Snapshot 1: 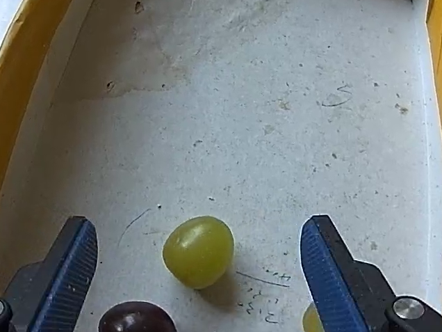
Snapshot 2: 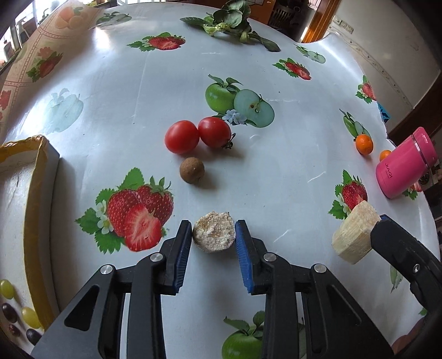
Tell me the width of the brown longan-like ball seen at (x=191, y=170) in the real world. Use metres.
0.022 m
